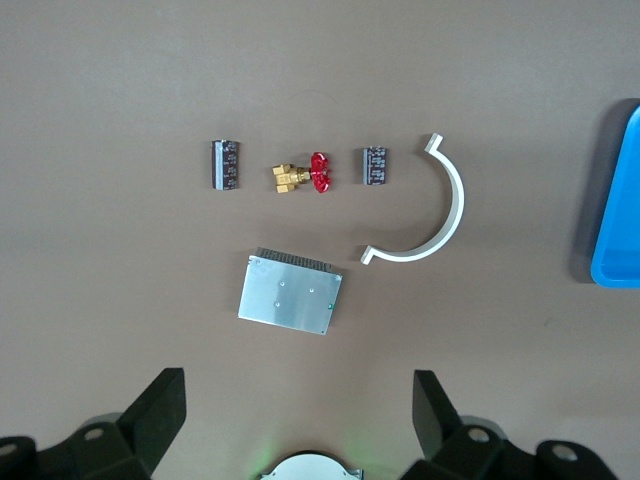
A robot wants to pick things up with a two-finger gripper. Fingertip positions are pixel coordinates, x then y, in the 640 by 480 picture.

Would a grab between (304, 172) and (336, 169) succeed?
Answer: Yes

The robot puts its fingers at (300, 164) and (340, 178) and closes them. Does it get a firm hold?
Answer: Yes

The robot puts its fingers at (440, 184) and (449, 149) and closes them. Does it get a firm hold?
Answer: Yes

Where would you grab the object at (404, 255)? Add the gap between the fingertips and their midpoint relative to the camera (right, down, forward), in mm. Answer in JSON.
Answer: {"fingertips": [[433, 204], [468, 223]], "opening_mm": 60, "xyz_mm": [180, -42, 543]}

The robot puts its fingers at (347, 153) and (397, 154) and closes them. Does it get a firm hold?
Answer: Yes

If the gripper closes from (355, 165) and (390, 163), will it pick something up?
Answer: Yes

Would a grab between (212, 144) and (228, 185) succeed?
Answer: No

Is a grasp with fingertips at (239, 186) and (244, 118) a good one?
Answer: No

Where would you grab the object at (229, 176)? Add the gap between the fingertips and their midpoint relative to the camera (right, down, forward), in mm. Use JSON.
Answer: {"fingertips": [[207, 162], [244, 165]], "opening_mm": 49, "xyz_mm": [-129, -106, 514]}

